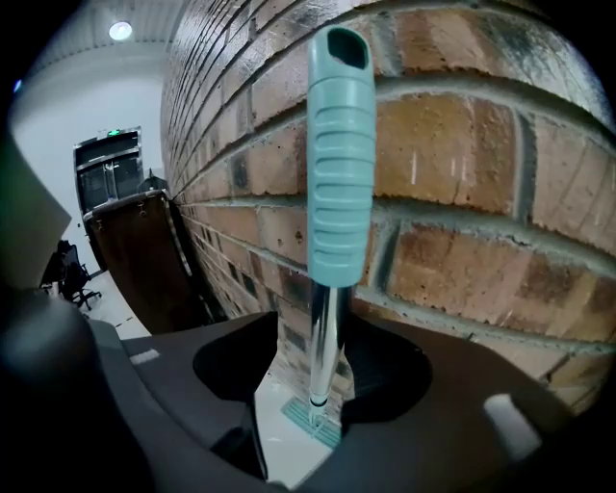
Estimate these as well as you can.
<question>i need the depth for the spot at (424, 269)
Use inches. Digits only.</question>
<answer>2.5</answer>
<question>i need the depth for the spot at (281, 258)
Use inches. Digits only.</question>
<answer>5.8</answer>
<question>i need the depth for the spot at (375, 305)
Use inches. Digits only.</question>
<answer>3.6</answer>
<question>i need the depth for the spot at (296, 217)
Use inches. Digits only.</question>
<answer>4.4</answer>
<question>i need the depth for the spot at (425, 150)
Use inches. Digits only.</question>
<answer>1.8</answer>
